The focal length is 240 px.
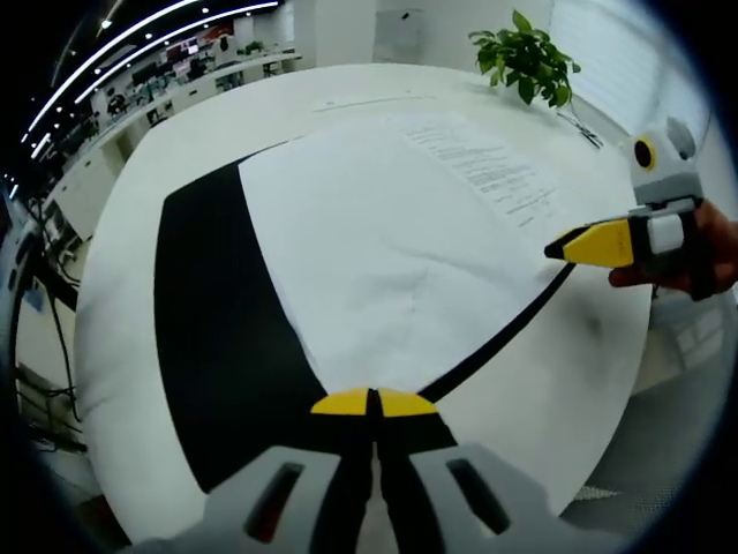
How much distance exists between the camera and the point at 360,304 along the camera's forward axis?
0.483 feet

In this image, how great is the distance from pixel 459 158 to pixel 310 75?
684 mm

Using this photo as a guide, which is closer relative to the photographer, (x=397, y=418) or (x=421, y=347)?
(x=397, y=418)

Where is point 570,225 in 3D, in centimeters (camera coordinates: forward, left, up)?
(19.6, -21.7, 5.6)

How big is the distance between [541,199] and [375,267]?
0.695 feet

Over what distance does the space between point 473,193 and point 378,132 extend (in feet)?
0.50

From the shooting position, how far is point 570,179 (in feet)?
0.93

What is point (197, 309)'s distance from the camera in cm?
14.2

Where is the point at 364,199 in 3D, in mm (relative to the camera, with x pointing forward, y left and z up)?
(199, 5, 66)

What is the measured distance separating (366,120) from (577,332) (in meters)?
0.35

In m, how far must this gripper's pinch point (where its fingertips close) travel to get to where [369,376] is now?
0.01

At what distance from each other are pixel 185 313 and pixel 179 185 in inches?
8.17

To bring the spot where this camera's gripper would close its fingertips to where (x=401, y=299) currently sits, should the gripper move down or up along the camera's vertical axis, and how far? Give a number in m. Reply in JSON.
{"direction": "up", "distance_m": 0.045}

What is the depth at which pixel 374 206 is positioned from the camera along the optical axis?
0.637 ft

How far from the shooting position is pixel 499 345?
0.14 meters

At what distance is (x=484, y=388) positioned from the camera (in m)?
0.12

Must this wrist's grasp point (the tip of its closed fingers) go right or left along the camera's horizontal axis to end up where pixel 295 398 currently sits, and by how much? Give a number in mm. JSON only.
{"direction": "left", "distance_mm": 45}

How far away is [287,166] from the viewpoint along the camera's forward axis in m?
0.23

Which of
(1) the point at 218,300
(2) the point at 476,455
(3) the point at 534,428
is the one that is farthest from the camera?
(1) the point at 218,300

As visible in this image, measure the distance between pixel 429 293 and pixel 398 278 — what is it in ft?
0.07

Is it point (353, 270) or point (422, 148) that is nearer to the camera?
point (353, 270)

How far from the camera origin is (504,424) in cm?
11.1

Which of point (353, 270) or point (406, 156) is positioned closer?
point (353, 270)

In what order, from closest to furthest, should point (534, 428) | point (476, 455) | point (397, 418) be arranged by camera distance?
1. point (476, 455)
2. point (397, 418)
3. point (534, 428)

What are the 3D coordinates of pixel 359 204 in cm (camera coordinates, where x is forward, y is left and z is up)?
(19.5, 1.0, 5.9)

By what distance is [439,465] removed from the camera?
0.05 metres

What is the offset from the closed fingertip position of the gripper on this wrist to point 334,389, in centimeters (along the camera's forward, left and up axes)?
(0.5, 2.3, -0.2)
